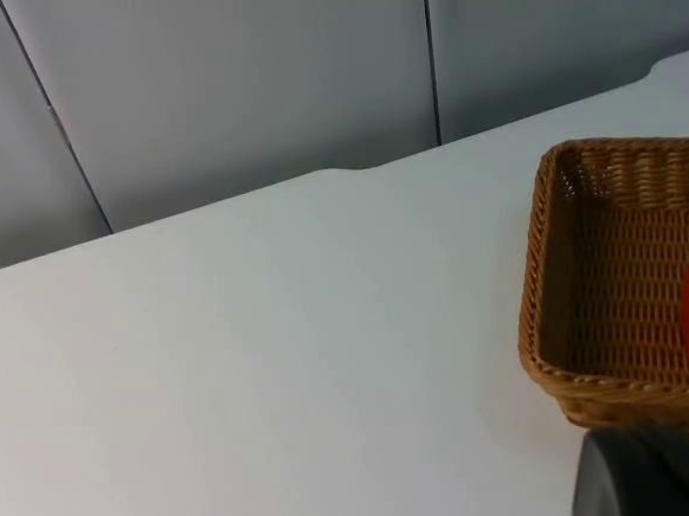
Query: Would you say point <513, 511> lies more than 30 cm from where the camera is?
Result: yes
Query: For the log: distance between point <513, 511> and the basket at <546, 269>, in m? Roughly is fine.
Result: approx. 0.18 m
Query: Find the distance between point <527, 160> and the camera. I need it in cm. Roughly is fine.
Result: approx. 76 cm
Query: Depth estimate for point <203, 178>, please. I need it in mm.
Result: approx. 830 mm
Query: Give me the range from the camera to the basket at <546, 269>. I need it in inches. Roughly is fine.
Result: approx. 21 in
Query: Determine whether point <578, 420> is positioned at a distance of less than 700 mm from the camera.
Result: yes
